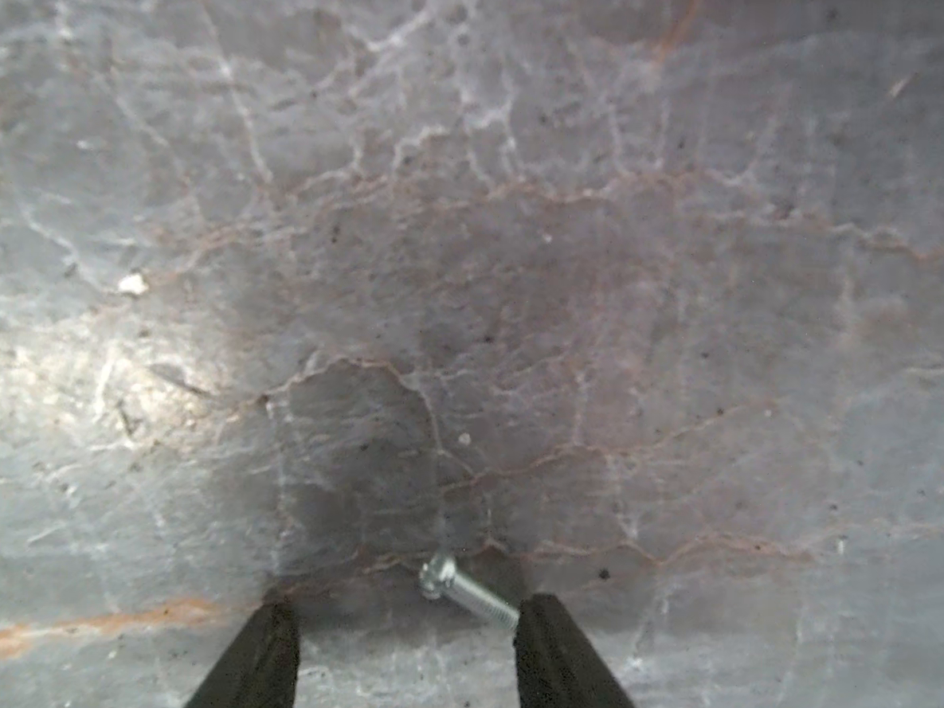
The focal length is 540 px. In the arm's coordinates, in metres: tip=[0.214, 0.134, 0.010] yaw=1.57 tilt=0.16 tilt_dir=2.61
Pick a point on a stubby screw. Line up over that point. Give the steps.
Stubby screw: at (442, 579)
Spot straight below the gripper: (408, 629)
Offset right in the image ~ 0.006 m
Offset up in the image ~ 0.010 m
Image right, in the arm's axes = (cos(yaw), sin(yaw)) = (cos(1.57), sin(1.57)) = (0.001, 1.000)
Image up, in the arm's axes = (-sin(yaw), cos(yaw)) = (-1.000, 0.001)
Move = offset right * image right + offset up * image up = 0.006 * (0.001, 1.000) + 0.010 * (-1.000, 0.001) = (-0.010, 0.006) m
Target = tip + move = (0.214, 0.134) + (-0.010, 0.006) = (0.204, 0.140) m
Length of the move = sqrt((-0.010)**2 + 0.006**2) = 0.012 m
Lined up to begin with (within 0.02 m)? 0.012 < 0.02, so yes
